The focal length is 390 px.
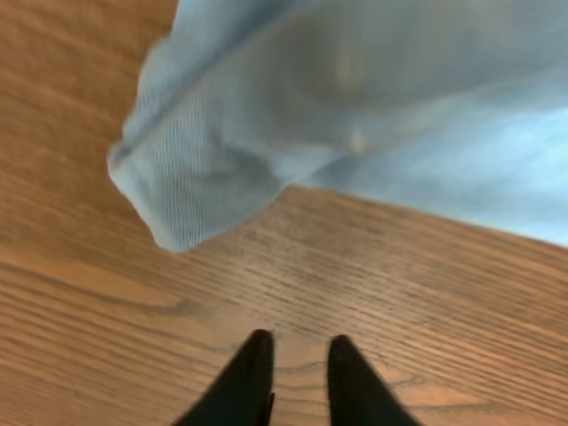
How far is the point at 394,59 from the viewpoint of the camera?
4.21 inches

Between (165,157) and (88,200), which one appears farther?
(88,200)

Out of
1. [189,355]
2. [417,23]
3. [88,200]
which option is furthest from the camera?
[189,355]

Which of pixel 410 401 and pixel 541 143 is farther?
pixel 410 401

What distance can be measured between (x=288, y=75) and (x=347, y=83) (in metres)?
0.018

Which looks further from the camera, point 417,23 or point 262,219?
point 262,219

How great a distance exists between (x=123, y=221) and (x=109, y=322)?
5.3 cm

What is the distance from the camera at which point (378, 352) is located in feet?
0.497

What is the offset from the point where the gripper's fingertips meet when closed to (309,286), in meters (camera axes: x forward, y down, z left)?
(0.050, -0.006, -0.006)

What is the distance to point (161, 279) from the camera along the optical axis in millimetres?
157

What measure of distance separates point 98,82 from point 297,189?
7.4cm

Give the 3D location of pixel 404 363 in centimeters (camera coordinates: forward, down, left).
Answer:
(15.2, 6.1, -4.8)

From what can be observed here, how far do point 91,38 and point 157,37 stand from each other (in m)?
0.022

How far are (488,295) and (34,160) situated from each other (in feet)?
0.565

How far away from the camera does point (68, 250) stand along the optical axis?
16.0cm

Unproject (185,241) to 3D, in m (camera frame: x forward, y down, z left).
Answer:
(0.145, 0.011, 0.036)

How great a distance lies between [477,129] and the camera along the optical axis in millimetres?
110

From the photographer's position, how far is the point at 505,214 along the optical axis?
4.70 inches

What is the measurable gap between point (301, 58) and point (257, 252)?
2.73 inches

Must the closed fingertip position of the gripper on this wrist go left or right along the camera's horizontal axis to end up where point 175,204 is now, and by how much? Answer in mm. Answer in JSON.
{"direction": "left", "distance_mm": 41}

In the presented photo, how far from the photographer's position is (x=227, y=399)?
0.205 ft

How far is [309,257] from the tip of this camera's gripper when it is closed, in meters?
0.049

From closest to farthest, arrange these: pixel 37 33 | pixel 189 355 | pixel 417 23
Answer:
pixel 417 23 → pixel 37 33 → pixel 189 355

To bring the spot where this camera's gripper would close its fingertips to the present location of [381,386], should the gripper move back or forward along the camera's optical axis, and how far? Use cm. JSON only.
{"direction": "back", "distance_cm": 3.0}

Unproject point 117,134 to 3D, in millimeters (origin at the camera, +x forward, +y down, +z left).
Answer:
(135, -27, 57)

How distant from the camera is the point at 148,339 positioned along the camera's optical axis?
17.3cm

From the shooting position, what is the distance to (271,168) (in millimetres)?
124
